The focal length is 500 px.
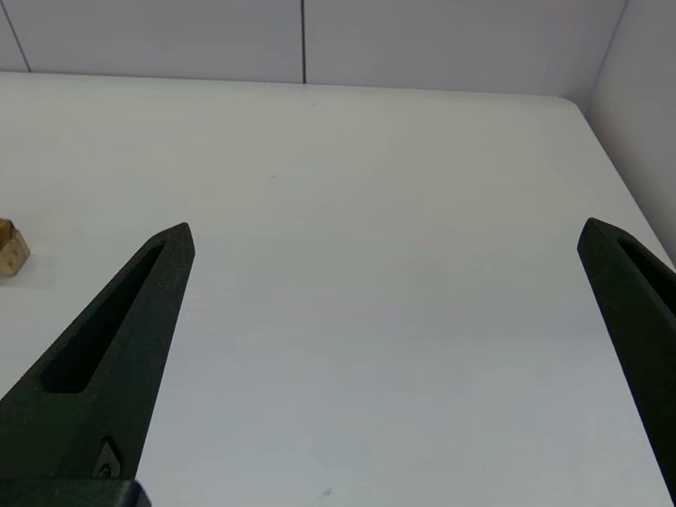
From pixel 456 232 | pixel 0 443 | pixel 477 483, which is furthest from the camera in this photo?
pixel 456 232

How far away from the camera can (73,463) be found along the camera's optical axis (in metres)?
0.067

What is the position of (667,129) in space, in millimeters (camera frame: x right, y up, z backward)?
(343, 129, -517)

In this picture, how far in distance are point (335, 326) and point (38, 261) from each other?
0.906 feet

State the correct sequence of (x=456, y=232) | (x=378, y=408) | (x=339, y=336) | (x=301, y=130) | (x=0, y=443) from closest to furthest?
(x=0, y=443), (x=378, y=408), (x=339, y=336), (x=456, y=232), (x=301, y=130)

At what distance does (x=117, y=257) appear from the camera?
45.2 centimetres

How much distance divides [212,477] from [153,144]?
419mm

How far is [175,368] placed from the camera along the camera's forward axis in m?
0.366

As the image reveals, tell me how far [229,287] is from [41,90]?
488 millimetres

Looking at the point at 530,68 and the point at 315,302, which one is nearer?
the point at 315,302

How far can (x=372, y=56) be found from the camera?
0.665m

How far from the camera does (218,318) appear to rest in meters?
0.403

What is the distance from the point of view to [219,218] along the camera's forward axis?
1.629ft

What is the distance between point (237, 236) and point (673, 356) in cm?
42.2

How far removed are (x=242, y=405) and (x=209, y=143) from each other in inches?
14.05

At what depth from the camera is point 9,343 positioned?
0.381 metres

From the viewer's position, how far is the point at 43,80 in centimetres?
71.4

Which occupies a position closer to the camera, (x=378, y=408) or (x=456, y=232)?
(x=378, y=408)

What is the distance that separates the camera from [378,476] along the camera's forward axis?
0.311 meters

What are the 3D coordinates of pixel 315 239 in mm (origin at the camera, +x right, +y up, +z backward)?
(-22, 13, -476)

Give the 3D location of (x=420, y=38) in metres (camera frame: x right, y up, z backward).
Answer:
(0.106, 0.276, -0.644)

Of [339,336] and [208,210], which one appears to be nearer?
[339,336]
